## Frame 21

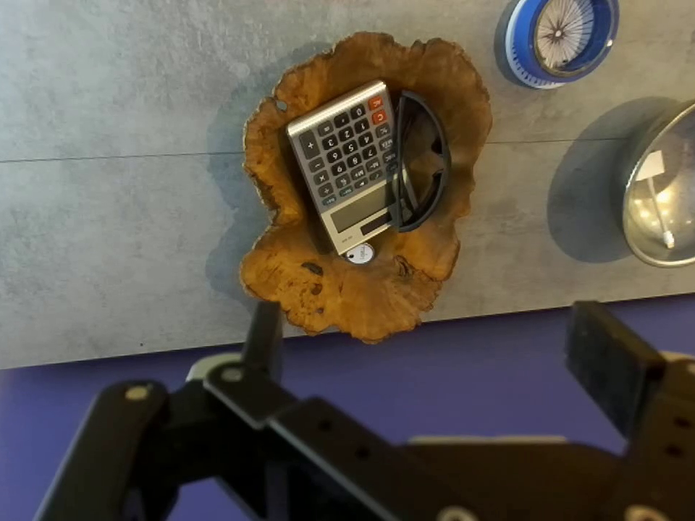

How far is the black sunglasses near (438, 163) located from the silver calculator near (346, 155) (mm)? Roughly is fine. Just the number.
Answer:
93
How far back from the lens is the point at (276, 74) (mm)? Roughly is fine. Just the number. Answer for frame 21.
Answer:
485
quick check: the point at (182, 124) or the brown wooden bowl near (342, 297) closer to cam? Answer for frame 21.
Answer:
point at (182, 124)
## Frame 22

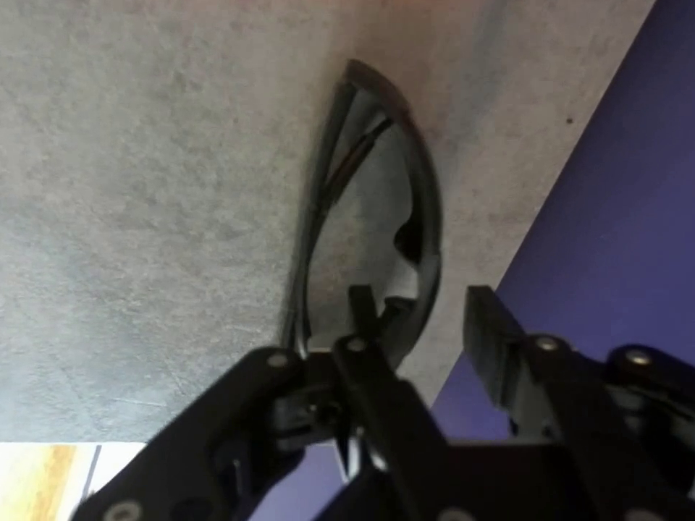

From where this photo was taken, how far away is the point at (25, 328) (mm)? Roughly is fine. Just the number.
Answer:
164
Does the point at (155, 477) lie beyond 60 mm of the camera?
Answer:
yes
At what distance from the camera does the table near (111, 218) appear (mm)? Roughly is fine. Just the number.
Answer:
161
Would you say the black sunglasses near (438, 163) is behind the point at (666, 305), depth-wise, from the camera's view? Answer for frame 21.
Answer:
no
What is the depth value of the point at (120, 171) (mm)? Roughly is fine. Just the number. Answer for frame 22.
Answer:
156
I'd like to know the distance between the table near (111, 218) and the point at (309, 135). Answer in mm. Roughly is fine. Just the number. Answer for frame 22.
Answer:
69
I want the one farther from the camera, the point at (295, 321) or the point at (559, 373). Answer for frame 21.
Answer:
point at (559, 373)
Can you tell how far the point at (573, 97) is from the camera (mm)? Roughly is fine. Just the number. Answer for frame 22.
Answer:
223
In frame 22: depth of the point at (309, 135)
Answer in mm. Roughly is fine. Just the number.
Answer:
180
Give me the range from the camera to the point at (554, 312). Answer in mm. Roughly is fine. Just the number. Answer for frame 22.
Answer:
253
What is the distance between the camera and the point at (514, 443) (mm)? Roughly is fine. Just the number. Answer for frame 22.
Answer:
99
